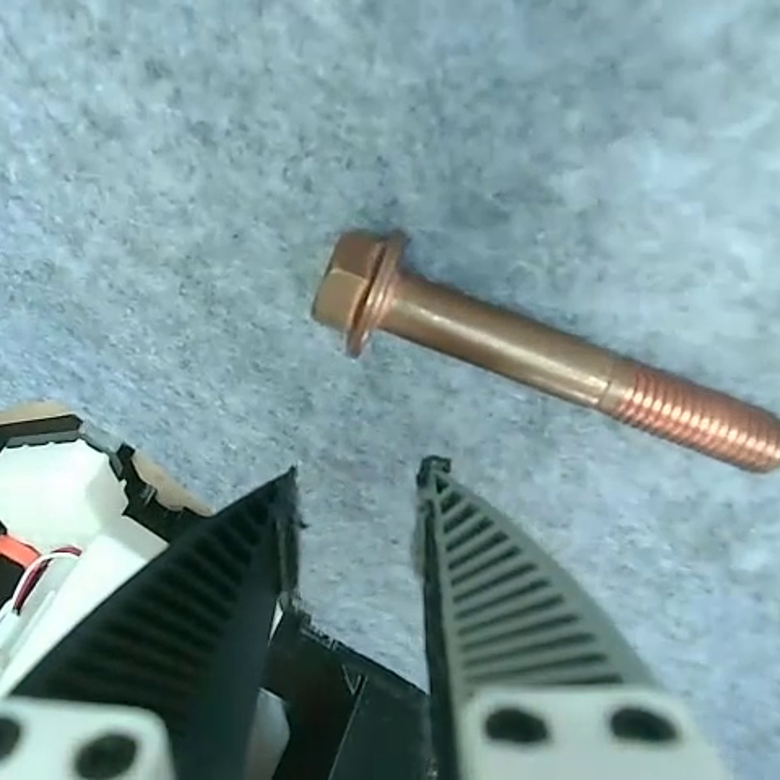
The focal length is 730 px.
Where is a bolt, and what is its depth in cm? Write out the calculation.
Position in the image: (541, 348)
Opposite edges: (323, 279), (744, 401)
Apparent span = √((744 − 323)² + (401 − 279)²) = 438 px
Physical span ≈ 6.9 cm
Distance from the camera = focal length × physical span / apparent span = 730 × 6.9 / 438 = 11.5 cm
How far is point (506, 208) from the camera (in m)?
0.106
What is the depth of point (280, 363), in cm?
15.1
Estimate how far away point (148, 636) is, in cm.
9.4
